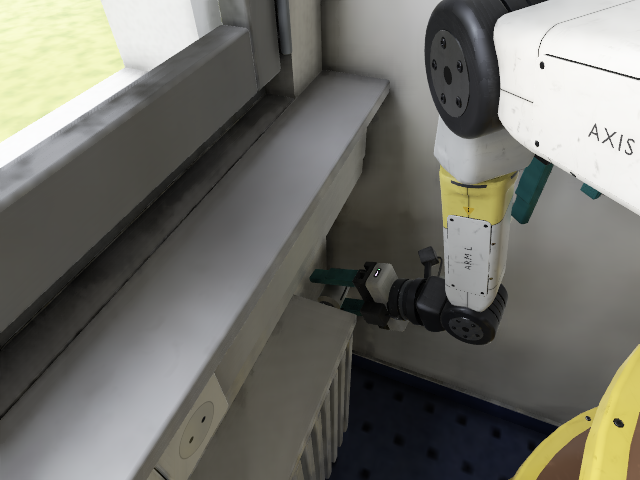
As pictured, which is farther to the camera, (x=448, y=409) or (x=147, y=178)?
(x=448, y=409)

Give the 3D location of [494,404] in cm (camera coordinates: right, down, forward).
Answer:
(45.6, 43.0, 109.7)

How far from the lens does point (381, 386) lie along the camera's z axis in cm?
120.5

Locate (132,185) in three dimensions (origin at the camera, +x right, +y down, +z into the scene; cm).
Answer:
(-15.7, -4.6, 35.1)

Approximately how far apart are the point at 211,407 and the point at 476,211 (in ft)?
1.047

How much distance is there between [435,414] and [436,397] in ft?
0.160

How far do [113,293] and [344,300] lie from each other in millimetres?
451

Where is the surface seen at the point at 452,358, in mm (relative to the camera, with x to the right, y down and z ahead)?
(330, 295, 1047)

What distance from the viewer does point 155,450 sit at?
0.897ft

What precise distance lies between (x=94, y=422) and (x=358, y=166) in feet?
1.794

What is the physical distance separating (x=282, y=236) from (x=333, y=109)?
24.3cm

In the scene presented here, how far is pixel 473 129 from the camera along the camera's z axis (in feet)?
1.008

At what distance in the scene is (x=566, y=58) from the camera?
20.9cm

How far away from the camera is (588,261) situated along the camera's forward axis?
70.1cm

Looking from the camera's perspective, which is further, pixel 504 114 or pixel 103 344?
pixel 103 344

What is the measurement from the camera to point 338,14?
586 mm

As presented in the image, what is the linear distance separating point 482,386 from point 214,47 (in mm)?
1018

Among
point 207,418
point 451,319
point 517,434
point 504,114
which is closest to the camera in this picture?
point 504,114

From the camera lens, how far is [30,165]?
0.282m

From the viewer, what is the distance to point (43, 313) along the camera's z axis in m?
0.344

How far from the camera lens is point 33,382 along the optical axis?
30.4cm

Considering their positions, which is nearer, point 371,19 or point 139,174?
point 139,174

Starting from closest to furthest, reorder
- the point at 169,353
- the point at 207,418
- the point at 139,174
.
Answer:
the point at 169,353 < the point at 139,174 < the point at 207,418
